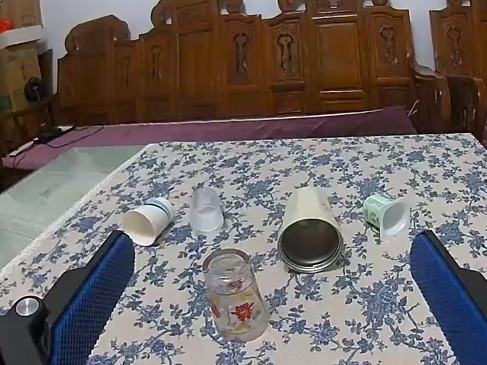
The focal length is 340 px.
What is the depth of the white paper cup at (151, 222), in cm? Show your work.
True span ≈ 6.1 cm
Edges: (137, 207), (162, 233)
Apparent span = √((162 - 137)² + (233 - 207)²) = 36 px
Distance = focal length × true span / apparent span = 340 × 6.1 / 36 = 57.6 cm
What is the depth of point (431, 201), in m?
0.584
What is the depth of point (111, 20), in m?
1.778
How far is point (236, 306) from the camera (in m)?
0.337
